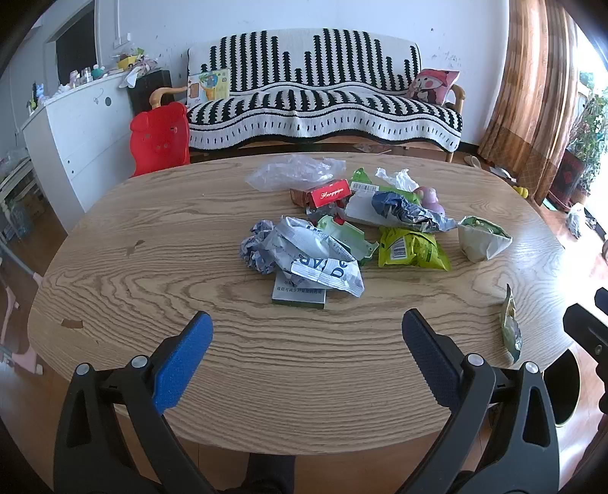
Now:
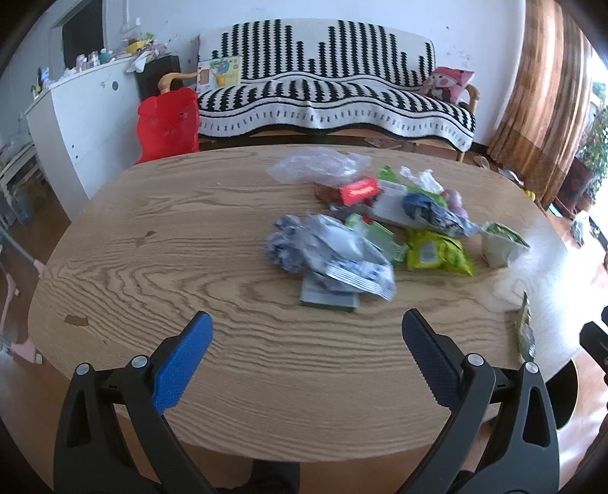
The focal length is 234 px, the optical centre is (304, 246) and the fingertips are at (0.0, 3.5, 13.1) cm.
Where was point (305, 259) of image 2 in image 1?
[275, 259]
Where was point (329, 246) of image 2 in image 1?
[295, 245]
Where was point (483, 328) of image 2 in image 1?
[462, 323]
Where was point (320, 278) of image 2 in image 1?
[288, 277]
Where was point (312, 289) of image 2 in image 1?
[283, 288]
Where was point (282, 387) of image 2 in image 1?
[253, 380]
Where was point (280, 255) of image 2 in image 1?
[253, 257]
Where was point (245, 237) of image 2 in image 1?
[225, 243]
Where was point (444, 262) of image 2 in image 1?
[415, 257]
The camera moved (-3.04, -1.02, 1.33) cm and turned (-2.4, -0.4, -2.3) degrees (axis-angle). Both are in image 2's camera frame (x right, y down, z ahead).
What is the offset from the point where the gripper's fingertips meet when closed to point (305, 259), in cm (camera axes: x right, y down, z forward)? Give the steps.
In image 1: (275, 259)
Lens distortion: small
With the camera's turn undone = (275, 259) rotated by (2.4, 0.4, 2.3) degrees = (276, 248)
Shift in x = 276 - 305 = -29 px
Pixels from centre = 276 - 304 = -28 px
Depth = (focal length * move right - pixels from centre * move ahead) / shift = (234 * (-3.04) - (-28) * 1.33) / (-29) = (-711.36 - (-37.24)) / (-29) = -674.12 / (-29) = 23.2 cm
Right of the camera = (x - centre x) * depth / focal length = (305 - 304) * 23.2 / 234 = 0.1 cm
Down from the camera = (y - centre y) * depth / focal length = (259 - 246) * 23.2 / 234 = 1.3 cm
From the fingertips = (right, down, depth) - fingertips = (0.1, 1.3, 23.2) - (0.0, 3.5, 13.1) = (0.1, -2.2, 10.1) cm
Would the fingertips close on that exact spot? no
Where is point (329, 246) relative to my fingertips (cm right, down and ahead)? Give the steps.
In image 1: (295, 245)
Lens distortion: small
With the camera's turn undone = (295, 245) rotated by (2.4, 0.4, 2.3) degrees = (297, 235)
Shift in x = 297 - 329 = -32 px
Pixels from centre = 297 - 304 = -7 px
Depth = (focal length * move right - pixels from centre * move ahead) / shift = (234 * (-3.04) - (-7) * 1.33) / (-32) = (-711.36 - (-9.31)) / (-32) = -702.05 / (-32) = 21.9 cm
Right of the camera = (x - centre x) * depth / focal length = (329 - 304) * 21.9 / 234 = 2.3 cm
Down from the camera = (y - centre y) * depth / focal length = (246 - 246) * 21.9 / 234 = 0.0 cm
From the fingertips = (right, down, depth) - fingertips = (2.3, 0.0, 21.9) - (0.0, 3.5, 13.1) = (2.3, -3.5, 8.8) cm
Would the fingertips close on that exact spot? no
